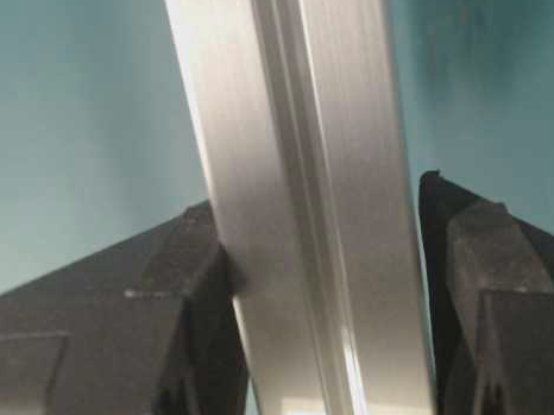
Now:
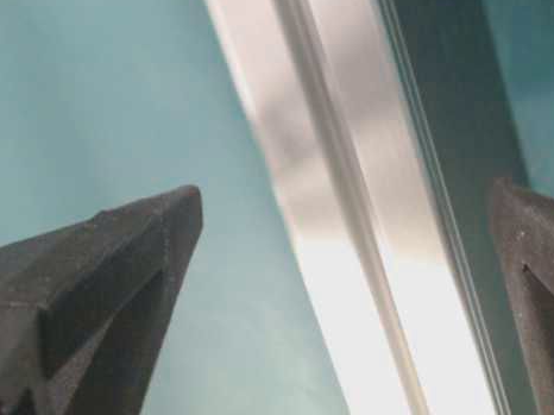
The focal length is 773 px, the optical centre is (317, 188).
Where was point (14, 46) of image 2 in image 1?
out of view
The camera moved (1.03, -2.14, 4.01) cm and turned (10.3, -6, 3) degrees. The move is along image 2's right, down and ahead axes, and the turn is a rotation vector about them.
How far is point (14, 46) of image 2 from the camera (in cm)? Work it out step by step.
Same point in image 1: out of view, so can't triangulate
Estimated depth ≈ 20.6 cm
